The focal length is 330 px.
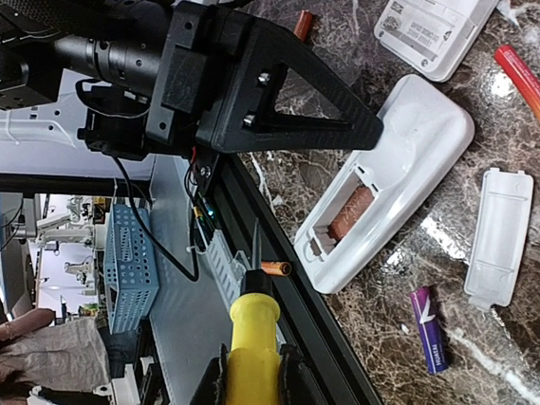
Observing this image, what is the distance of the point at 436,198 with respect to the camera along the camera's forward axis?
0.146 m

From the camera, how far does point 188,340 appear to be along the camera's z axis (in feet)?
1.420

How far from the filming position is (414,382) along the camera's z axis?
144 millimetres

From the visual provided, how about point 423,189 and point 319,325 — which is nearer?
point 423,189

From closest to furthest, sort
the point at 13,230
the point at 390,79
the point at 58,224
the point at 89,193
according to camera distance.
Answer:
the point at 390,79 < the point at 89,193 < the point at 13,230 < the point at 58,224

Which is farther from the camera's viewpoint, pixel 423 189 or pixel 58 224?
pixel 58 224

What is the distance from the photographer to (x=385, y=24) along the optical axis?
0.507 ft

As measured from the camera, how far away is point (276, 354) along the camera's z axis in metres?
0.093

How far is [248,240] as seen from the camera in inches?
11.82

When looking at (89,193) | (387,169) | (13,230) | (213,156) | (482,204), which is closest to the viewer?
(482,204)

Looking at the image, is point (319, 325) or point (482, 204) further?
point (319, 325)

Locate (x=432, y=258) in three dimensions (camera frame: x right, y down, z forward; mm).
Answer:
(80, 27, 146)

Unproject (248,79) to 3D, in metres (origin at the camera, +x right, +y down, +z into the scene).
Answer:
(-0.009, -0.054, 0.134)

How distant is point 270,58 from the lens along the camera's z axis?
0.131 meters

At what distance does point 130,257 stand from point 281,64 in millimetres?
542

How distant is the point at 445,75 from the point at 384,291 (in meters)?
0.118

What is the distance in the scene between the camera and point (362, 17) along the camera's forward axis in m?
0.186

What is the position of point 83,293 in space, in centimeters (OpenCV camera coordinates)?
(-204.2, 100.7, 308.2)

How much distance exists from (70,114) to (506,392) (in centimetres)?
42.6

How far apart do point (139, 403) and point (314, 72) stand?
90.7 cm

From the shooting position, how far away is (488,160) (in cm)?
12.2

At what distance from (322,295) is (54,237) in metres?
1.193

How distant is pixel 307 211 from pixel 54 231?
116.6cm
